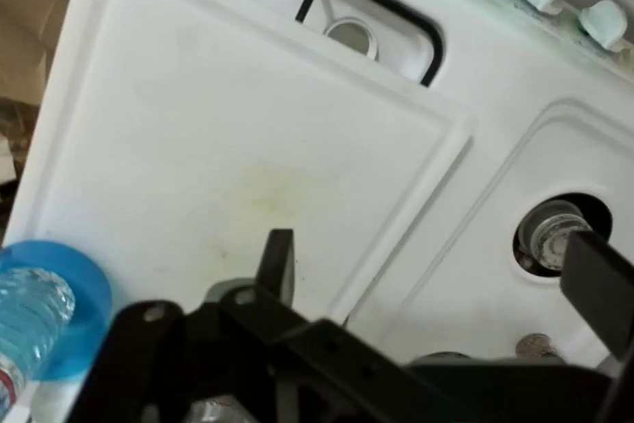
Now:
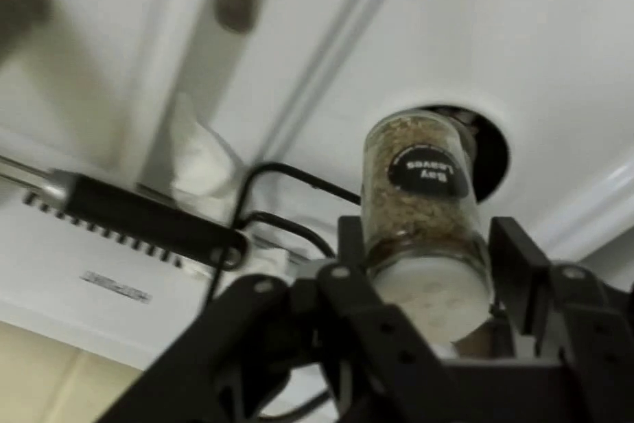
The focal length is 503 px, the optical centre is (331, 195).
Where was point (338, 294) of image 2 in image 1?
on the gripper
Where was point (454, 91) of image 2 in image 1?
[445, 347]
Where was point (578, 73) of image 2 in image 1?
[510, 330]
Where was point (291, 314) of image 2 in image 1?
on the gripper
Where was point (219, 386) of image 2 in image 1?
on the gripper
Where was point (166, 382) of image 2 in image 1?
on the gripper
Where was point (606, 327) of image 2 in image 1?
on the gripper
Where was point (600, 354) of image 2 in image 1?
on the gripper
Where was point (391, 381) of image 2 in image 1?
on the gripper
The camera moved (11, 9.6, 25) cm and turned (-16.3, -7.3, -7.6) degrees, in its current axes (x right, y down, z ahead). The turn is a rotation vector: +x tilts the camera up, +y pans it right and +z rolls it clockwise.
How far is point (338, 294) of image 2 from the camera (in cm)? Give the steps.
Same point in image 1: it moves with the camera, so can't triangulate
Depth ≈ 11.5 cm
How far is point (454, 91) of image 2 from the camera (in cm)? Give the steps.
Same point in image 1: (445, 347)
Lens distortion: small
Without the rotation = (445, 347) rotated by (16.3, 7.3, 7.6) degrees = (496, 220)
Parallax in y = 220 - 91 = 129 px
Pixels from centre = 220 - 195 = 25 px
Depth = (focal length * move down - pixels from centre * move ahead) / parallax = (503 * 9.6 - 25 * 25) / 129 = (4828.8 - 625) / 129 = 4203.8 / 129 = 32.6 cm
